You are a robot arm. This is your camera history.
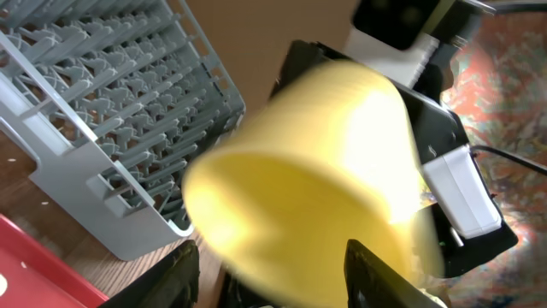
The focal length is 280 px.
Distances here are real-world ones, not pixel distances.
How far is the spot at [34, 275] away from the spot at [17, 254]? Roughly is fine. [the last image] About 27 mm.
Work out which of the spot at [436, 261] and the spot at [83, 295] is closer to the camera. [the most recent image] The spot at [83, 295].
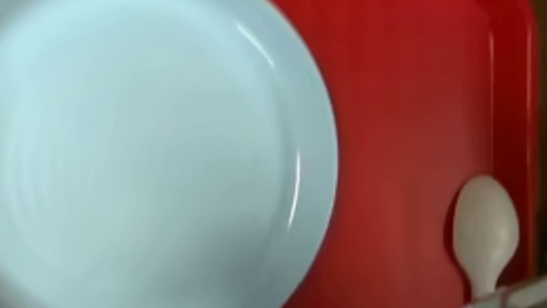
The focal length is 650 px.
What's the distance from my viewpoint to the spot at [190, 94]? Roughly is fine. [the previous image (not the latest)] About 653 mm.
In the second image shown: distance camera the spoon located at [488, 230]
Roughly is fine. About 351 mm.
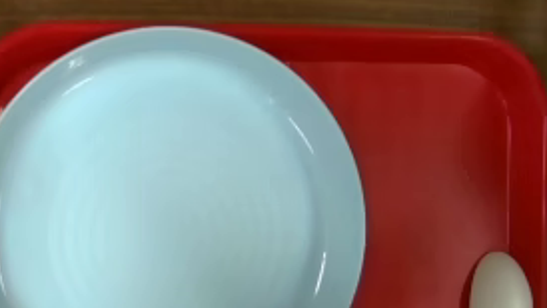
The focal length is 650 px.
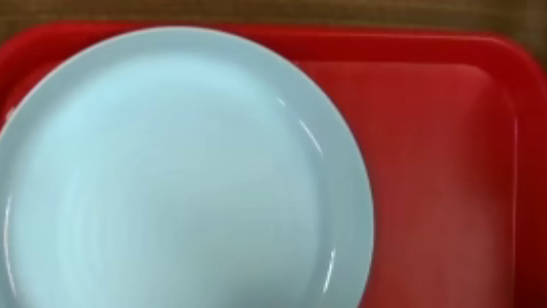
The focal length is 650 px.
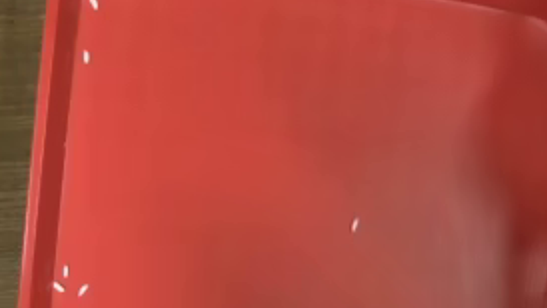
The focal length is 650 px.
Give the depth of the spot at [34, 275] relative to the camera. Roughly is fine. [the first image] About 276 mm.
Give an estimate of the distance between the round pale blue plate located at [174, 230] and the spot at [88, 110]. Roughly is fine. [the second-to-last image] About 69 mm.
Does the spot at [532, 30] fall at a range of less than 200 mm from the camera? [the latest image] No.
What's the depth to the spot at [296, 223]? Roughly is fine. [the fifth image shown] About 331 mm.
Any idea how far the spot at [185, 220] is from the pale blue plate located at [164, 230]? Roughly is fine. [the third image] About 11 mm.
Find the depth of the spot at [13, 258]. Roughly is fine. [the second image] About 271 mm.
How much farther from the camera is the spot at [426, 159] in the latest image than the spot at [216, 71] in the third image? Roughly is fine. 49 mm.
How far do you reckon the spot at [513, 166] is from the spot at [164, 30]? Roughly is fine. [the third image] About 208 mm.
